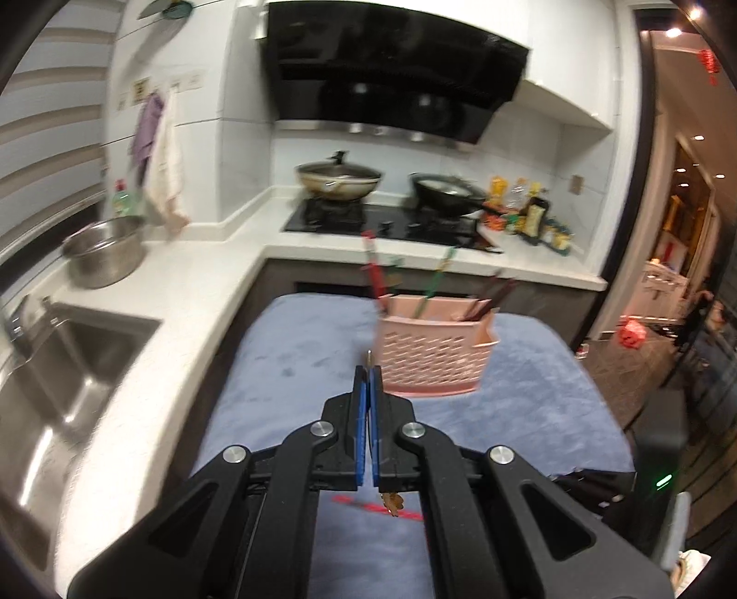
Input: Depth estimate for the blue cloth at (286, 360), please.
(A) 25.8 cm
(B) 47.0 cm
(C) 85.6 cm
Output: (B) 47.0 cm
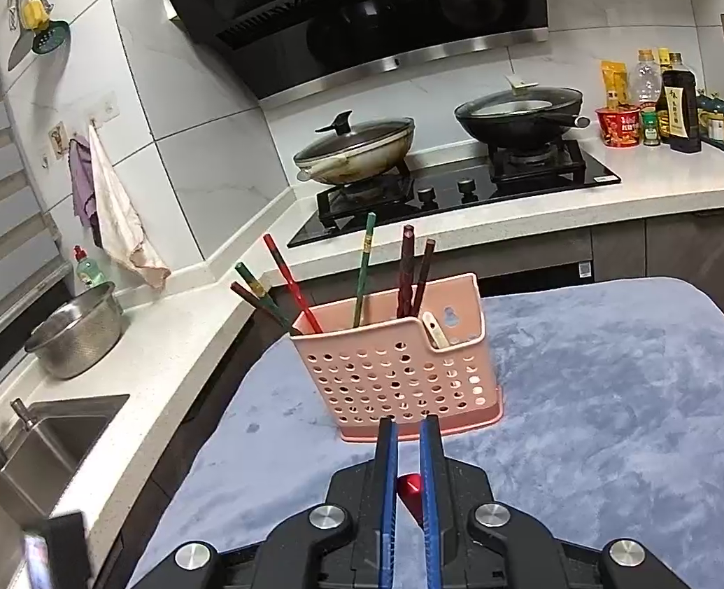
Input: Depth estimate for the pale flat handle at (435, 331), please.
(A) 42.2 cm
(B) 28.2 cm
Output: (A) 42.2 cm
